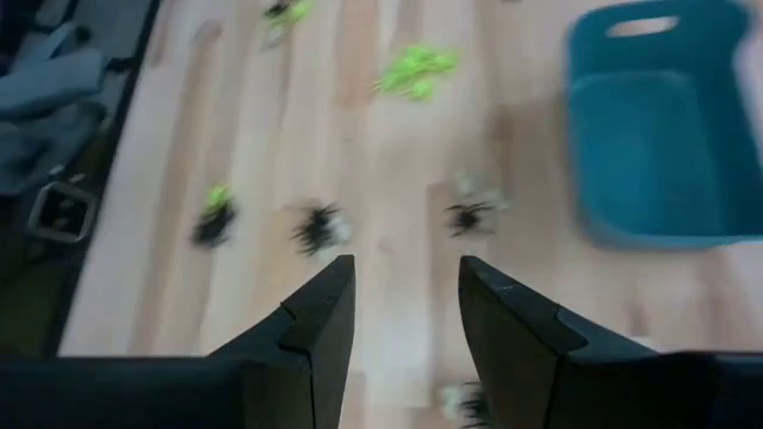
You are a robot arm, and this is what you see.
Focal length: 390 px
The teal bin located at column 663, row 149 lies to the gripper's right.
Relative to the jaws, the side-to-side position of the black spider located at column 314, row 234 is 0.061 metres to the left.
For the fingertips to be even with the black spider located at column 314, row 234, the arm must advance 0.181 metres.
